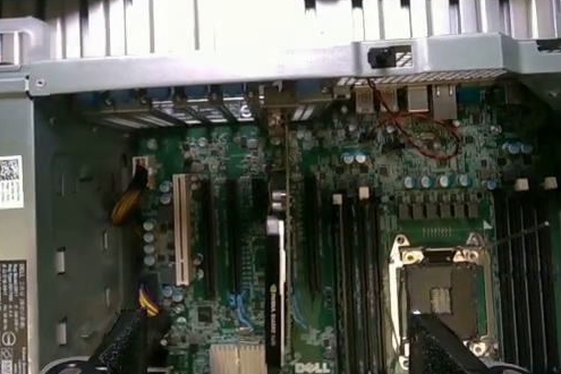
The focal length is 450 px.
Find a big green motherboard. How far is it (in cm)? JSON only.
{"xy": [297, 238], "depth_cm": 35.1}
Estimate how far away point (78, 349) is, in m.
0.257
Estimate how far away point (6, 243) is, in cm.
21.7
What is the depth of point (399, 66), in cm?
20.4
